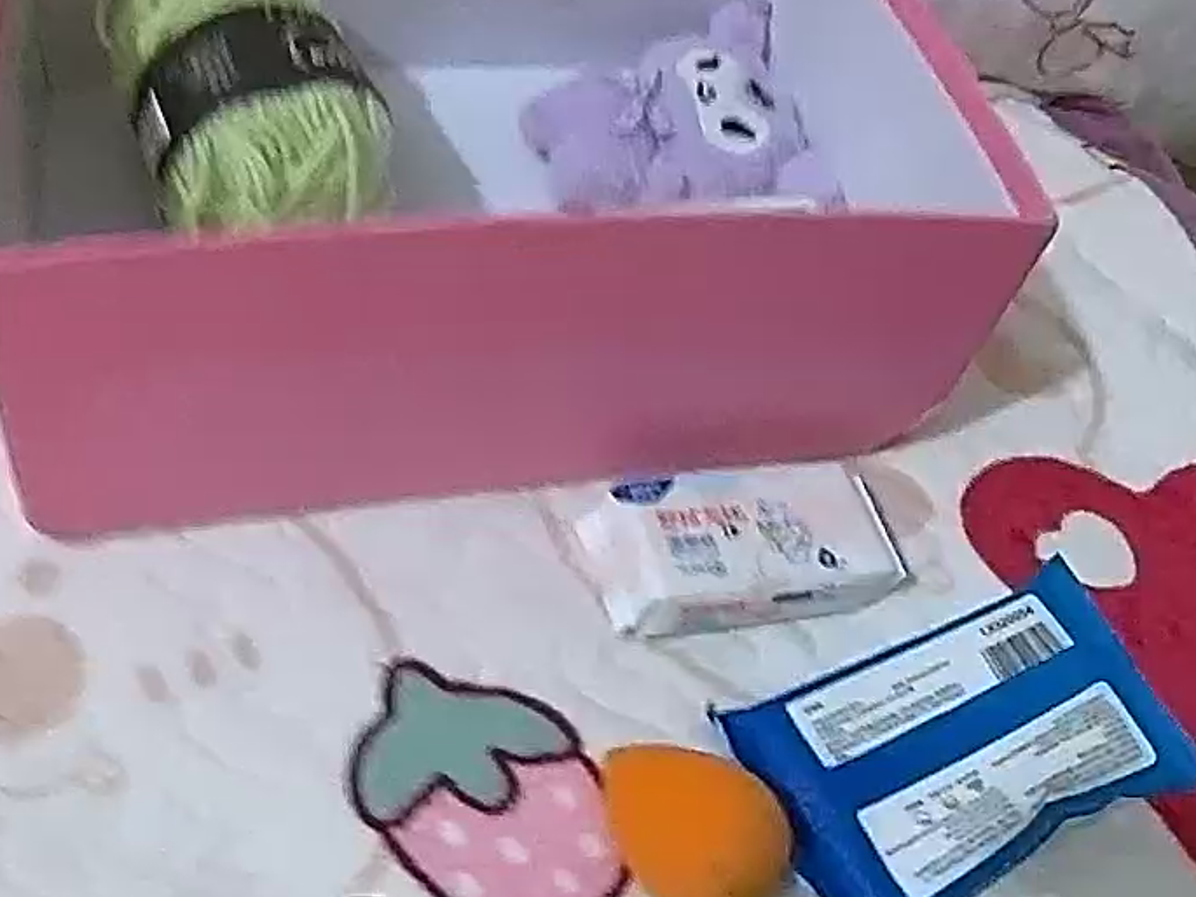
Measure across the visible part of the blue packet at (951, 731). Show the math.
Real span: about 7.2 cm
Edge pixels: (901, 644), (1024, 857)
Apparent span = sqrt((1024 - 901)^2 + (857 - 644)^2) = 246 px
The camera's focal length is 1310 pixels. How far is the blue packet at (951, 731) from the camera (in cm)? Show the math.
Depth = focal length * real span / apparent span = 1310 * 7.2 / 246 = 38.3 cm
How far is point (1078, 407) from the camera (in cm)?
46.3
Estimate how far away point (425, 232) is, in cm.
27.9
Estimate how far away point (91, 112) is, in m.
0.414
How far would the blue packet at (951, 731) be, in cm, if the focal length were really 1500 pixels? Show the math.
Depth = focal length * real span / apparent span = 1500 * 7.2 / 246 = 43.9 cm
